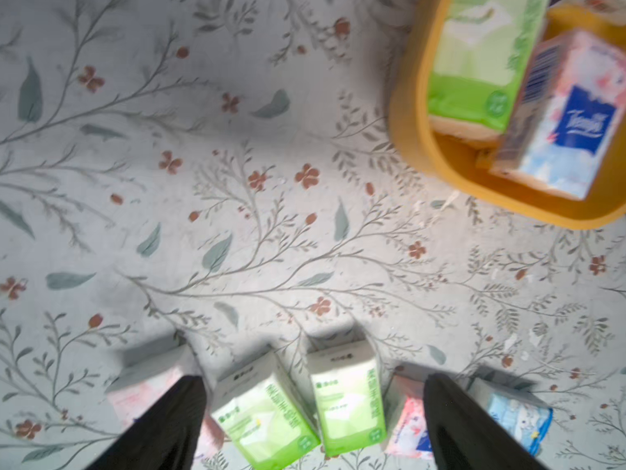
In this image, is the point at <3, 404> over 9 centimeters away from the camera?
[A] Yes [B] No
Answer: [A]
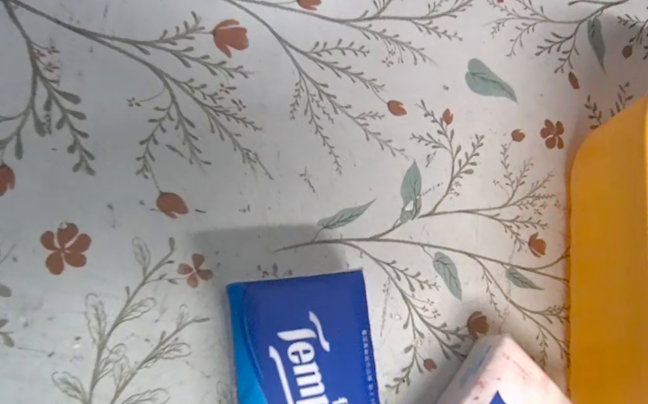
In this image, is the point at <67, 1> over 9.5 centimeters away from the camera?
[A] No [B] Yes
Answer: [B]
